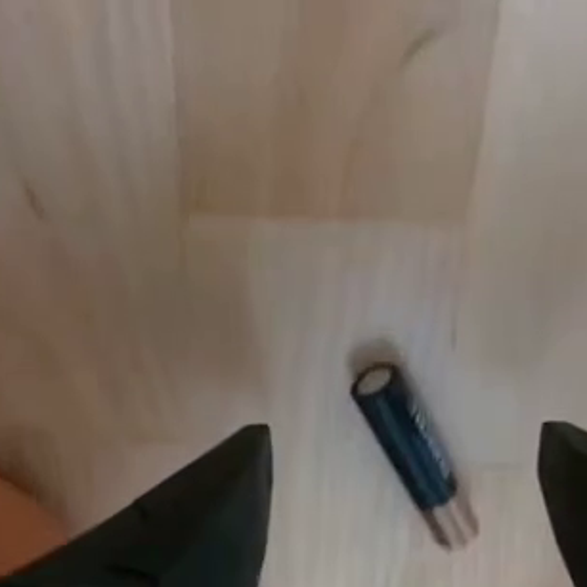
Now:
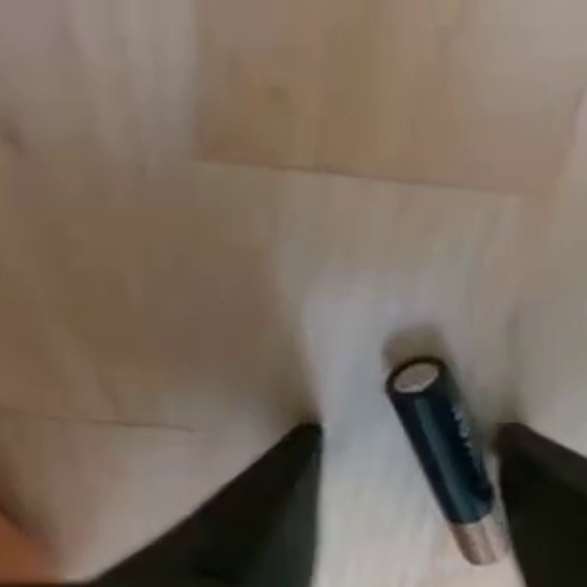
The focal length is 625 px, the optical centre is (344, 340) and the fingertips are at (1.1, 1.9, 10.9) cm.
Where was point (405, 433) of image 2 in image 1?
[372, 424]
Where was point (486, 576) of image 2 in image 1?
[460, 559]
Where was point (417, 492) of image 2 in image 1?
[388, 476]
